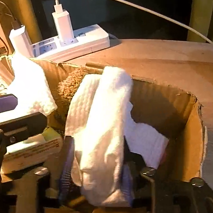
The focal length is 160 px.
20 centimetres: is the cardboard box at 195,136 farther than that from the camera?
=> No.
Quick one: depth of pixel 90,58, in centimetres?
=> Maybe 29.1 centimetres.
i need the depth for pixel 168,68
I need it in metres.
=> That's 0.254 metres.
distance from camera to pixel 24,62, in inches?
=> Somewhere near 6.3 inches.
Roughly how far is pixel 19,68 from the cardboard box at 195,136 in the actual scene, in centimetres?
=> The distance is about 18.3 centimetres.
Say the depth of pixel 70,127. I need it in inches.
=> The camera is 5.1 inches from pixel 70,127.
